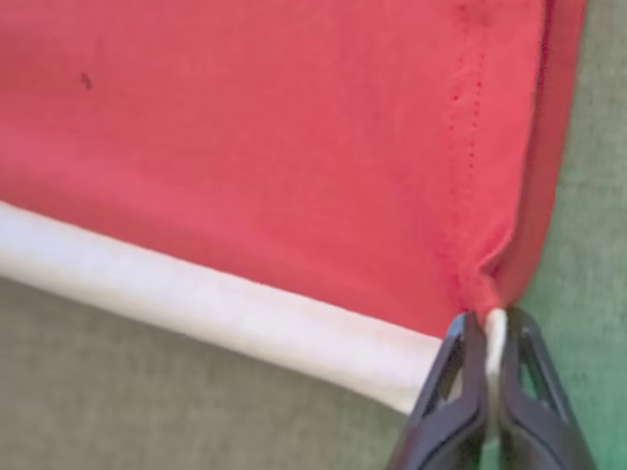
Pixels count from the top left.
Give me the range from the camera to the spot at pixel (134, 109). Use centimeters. It's about 13.0cm away.
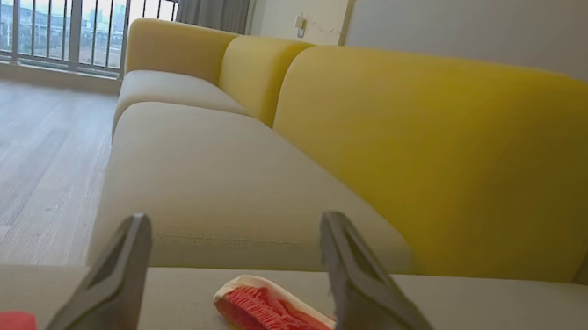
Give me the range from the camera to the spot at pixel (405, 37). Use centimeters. It's about 147.1cm away.
